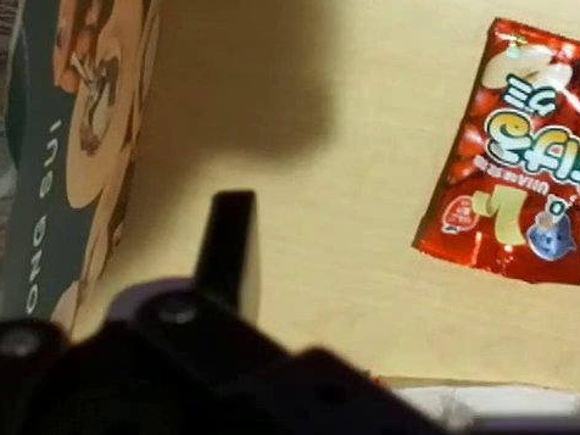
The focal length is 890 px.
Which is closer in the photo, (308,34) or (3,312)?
(3,312)

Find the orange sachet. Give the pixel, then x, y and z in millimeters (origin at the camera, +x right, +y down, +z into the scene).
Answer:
(542,154), at (146, -37, 509)

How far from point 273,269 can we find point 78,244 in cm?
16.6

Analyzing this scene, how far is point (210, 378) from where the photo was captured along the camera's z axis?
0.104m

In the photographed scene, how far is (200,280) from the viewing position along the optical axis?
0.129 metres

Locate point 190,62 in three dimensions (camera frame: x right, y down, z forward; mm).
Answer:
(-56, -88, 503)

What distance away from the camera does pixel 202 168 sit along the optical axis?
52.7cm

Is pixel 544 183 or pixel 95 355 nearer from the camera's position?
pixel 95 355

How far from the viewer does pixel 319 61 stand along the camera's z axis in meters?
0.498

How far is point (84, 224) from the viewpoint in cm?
40.9

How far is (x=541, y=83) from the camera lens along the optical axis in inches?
19.39

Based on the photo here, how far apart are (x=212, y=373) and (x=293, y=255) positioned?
441 mm

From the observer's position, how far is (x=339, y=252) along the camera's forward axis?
0.542 meters

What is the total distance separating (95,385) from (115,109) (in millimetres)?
310

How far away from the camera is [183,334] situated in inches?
4.44

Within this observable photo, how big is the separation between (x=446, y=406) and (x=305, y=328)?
101 millimetres

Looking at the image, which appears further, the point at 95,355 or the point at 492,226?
the point at 492,226

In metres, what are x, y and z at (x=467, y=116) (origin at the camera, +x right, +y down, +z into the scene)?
(0.102, -0.058, 0.504)
